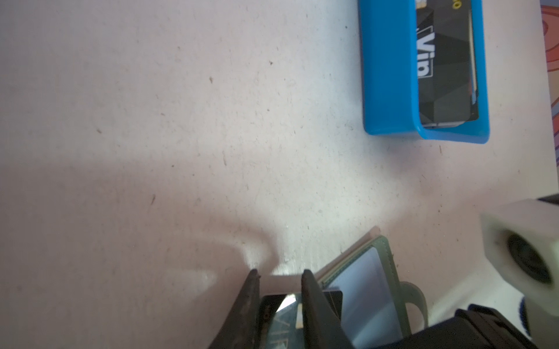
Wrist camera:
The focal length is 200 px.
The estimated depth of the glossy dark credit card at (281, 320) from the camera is 10.2 centimetres.
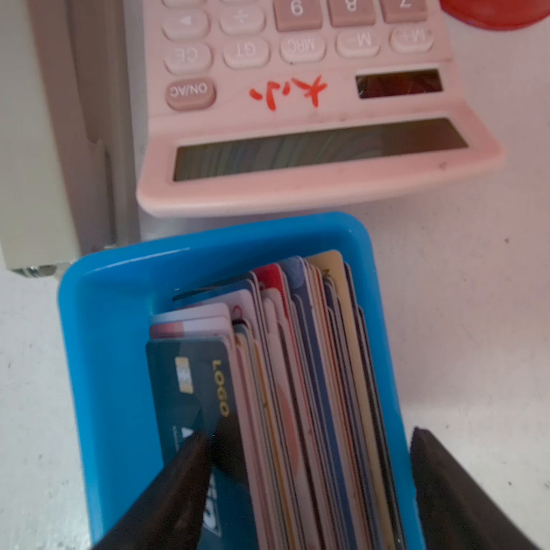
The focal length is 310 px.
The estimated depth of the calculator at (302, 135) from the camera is 10.7 centimetres.
